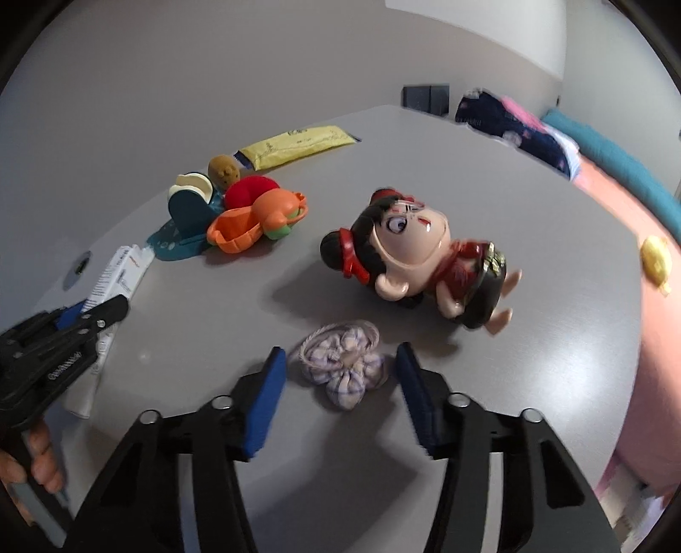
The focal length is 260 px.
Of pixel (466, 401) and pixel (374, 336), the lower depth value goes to pixel (466, 401).
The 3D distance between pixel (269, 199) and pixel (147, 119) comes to 23.5 cm.
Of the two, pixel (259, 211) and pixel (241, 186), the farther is pixel (241, 186).
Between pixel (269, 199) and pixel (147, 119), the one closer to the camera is pixel (269, 199).
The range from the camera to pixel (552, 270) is 15.4 cm.
